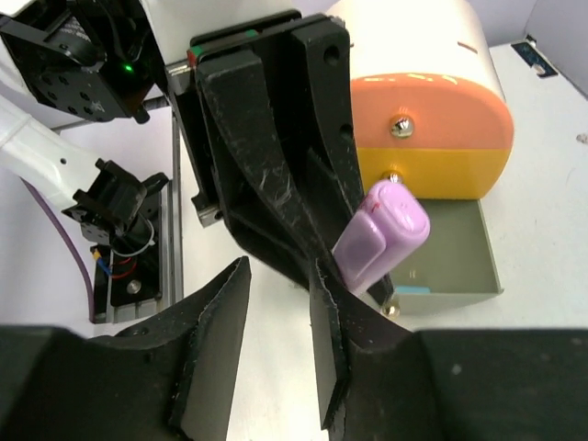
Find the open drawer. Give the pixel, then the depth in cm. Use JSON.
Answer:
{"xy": [464, 251], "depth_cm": 41.5}

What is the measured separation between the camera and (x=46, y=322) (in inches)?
19.23

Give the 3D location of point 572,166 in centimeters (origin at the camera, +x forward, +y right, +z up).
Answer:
(53.5, 41.9, 8.9)

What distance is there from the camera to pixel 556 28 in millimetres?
657

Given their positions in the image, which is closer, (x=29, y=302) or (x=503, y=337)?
(x=503, y=337)

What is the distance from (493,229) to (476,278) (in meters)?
0.141

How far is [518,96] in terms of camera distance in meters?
0.623

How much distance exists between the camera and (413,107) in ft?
1.035

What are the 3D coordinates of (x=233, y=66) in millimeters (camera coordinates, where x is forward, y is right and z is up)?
(123, -21, 55)

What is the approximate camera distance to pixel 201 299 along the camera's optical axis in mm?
98

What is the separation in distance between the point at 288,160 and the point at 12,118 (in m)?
0.341

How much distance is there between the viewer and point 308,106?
5.82 inches

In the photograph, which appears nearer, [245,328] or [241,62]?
[241,62]

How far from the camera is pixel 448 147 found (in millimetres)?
348

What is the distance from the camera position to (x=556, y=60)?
67.0 cm

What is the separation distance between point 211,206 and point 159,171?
1.552 feet

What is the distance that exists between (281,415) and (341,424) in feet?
1.191

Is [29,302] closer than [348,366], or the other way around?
[348,366]
